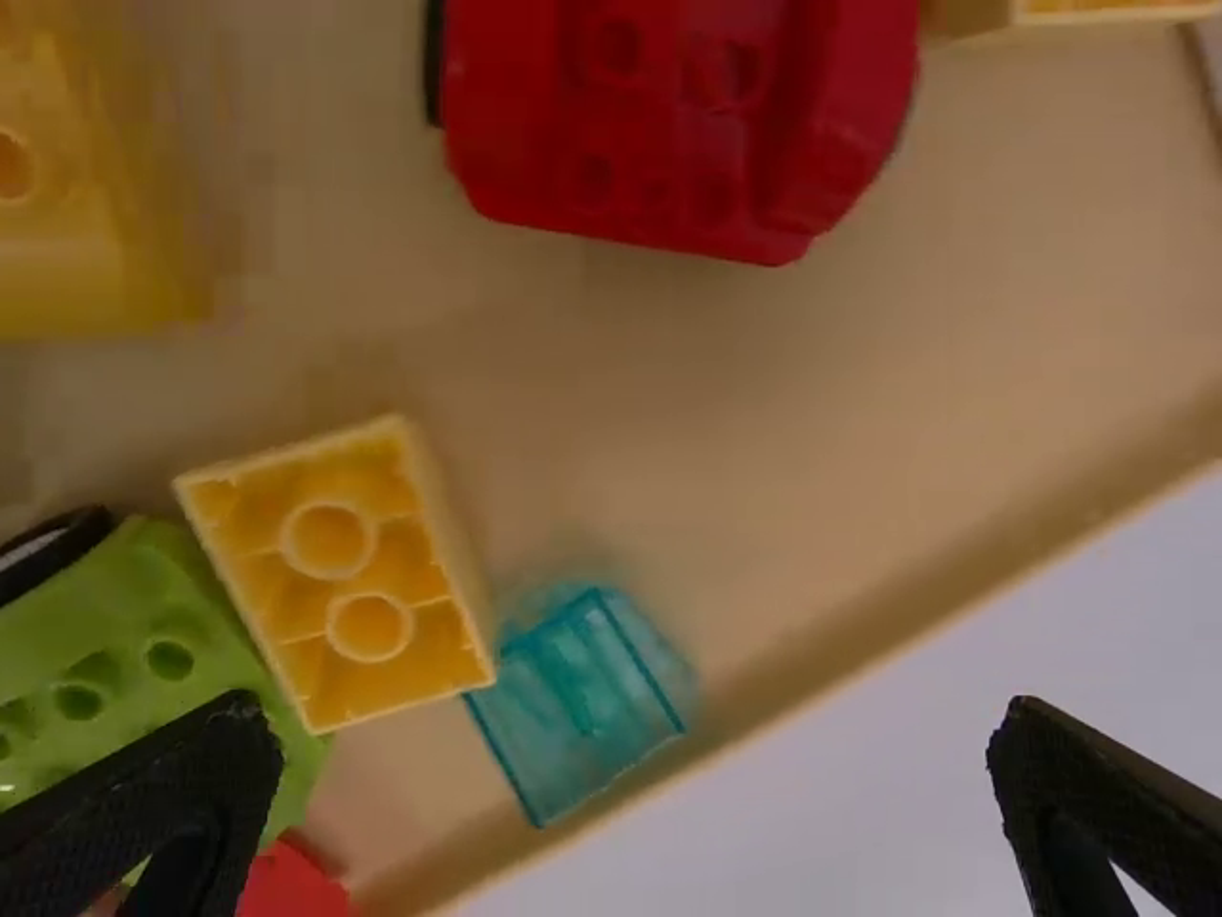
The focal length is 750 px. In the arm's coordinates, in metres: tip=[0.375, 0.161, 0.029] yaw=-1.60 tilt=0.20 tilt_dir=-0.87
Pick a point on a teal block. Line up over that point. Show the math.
Teal block: pixel (581, 702)
Spot straight below the gripper: (596, 589)
Error right in the picture: about -0.004 m
Error up in the picture: about -0.020 m
Picture right, in the arm's axes = (cos(yaw), sin(yaw)) = (cos(-1.60), sin(-1.60)) = (-0.029, -1.000)
Picture up, in the arm's axes = (-sin(yaw), cos(yaw)) = (1.000, -0.029)
Move = error right * picture right + error up * picture up = -0.004 * (-0.029, -1.000) + (-0.020) * (1.000, -0.029) = (-0.020, 0.005) m
New position = tip + move = (0.375, 0.161) + (-0.020, 0.005) = (0.355, 0.166) m
Length of the move = sqrt((-0.020)^2 + 0.005^2) = 0.021 m
Already lined up (within 0.02 m)? 0.021 >= 0.02, so no
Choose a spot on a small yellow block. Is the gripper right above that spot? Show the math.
Small yellow block: pixel (335, 562)
Spot straight below the gripper: (596, 589)
Error right in the picture: about -0.041 m
Error up in the picture: about 0.014 m
Picture right, in the arm's axes = (cos(yaw), sin(yaw)) = (cos(-1.60), sin(-1.60)) = (-0.029, -1.000)
Picture up, in the arm's axes = (-sin(yaw), cos(yaw)) = (1.000, -0.029)
Move = error right * picture right + error up * picture up = -0.041 * (-0.029, -1.000) + 0.014 * (1.000, -0.029) = (0.015, 0.041) m
New position = tip + move = (0.375, 0.161) + (0.015, 0.041) = (0.390, 0.202) m
Length of the move = sqrt(0.015^2 + 0.041^2) = 0.044 m
Lined up (within 0.02 m)? 0.044 >= 0.02, so no
